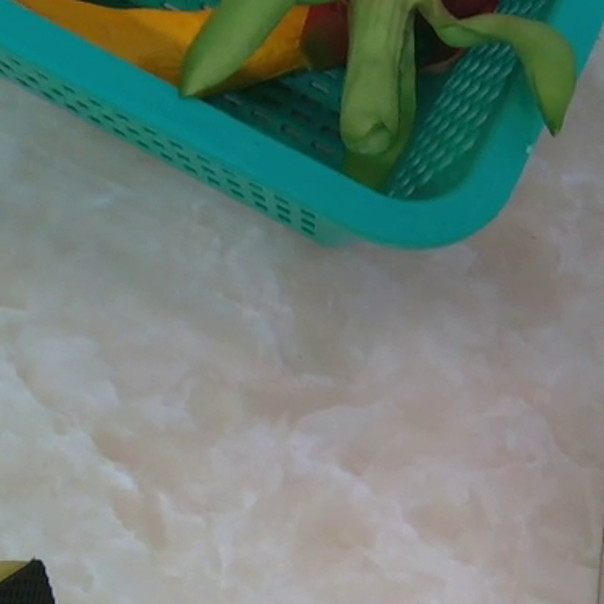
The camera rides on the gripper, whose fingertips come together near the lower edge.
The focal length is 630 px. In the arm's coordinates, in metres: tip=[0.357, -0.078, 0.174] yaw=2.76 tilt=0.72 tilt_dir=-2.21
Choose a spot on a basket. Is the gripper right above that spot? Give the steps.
Basket: at (384, 222)
Going straight down, the gripper lands at: (271, 548)
Offset right in the image ~ 0.017 m
Offset up in the image ~ 0.090 m
Image right, in the arm's axes = (cos(yaw), sin(yaw)) = (cos(2.76), sin(2.76)) = (-0.928, 0.372)
Image up, in the arm's axes = (-sin(yaw), cos(yaw)) = (-0.372, -0.928)
Move = offset right * image right + offset up * image up = 0.017 * (-0.928, 0.372) + 0.090 * (-0.372, -0.928) = (-0.049, -0.077) m
Target = tip + move = (0.357, -0.078) + (-0.049, -0.077) = (0.308, -0.155) m
Distance to move = sqrt((-0.049)**2 + (-0.077)**2) = 0.091 m
Lined up (within 0.02 m)? 0.091 >= 0.02, so no
